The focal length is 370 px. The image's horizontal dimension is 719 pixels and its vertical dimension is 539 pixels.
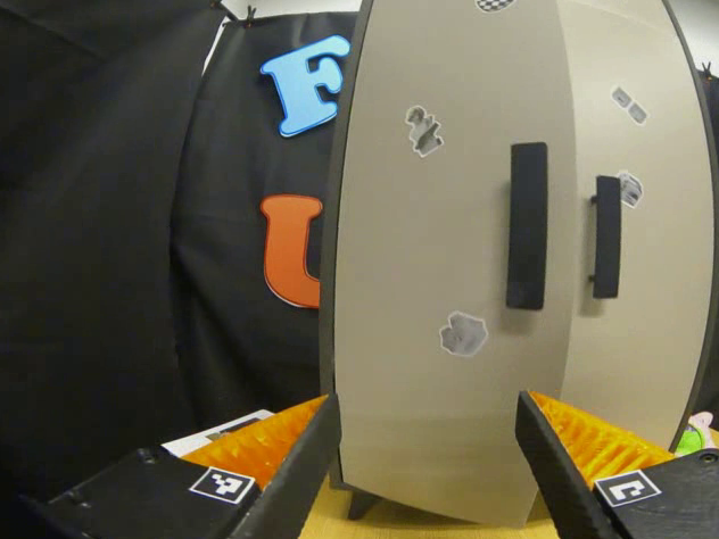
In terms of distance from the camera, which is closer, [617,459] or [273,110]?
[617,459]

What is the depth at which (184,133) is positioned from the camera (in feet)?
2.712

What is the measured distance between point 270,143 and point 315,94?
0.201 metres

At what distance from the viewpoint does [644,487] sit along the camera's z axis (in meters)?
0.053

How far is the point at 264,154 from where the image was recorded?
87.9cm

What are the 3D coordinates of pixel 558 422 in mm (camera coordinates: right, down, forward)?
(70, 68, 110)

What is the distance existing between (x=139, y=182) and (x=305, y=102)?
49.7 cm

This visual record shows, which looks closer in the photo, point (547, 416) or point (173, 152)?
point (547, 416)

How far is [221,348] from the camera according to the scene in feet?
2.805

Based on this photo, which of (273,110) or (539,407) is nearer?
(539,407)

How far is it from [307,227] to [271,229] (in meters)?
0.091

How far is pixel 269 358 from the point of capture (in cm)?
84.9

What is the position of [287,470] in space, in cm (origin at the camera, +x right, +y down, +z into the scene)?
(-2.6, 6.9, 9.4)

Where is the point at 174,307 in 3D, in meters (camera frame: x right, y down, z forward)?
(-0.470, 0.114, 0.828)

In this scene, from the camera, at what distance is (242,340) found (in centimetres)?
83.7

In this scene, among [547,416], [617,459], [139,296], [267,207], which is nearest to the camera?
[617,459]

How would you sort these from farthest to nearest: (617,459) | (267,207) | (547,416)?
(267,207) > (547,416) > (617,459)

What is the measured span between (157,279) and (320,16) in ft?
3.312

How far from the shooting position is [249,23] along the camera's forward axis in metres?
0.917

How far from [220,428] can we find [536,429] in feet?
2.049

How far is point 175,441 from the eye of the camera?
0.493 m

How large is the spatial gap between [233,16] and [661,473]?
143.8cm

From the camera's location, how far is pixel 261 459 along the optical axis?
0.100m
